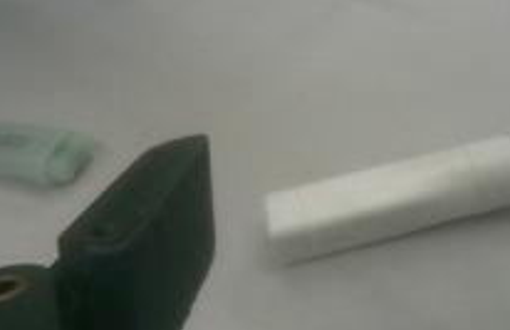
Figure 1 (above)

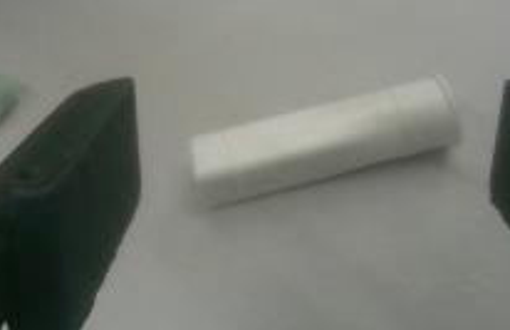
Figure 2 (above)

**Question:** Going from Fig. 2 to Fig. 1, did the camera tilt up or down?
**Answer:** up

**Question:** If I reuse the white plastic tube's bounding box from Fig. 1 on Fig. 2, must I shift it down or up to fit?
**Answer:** up

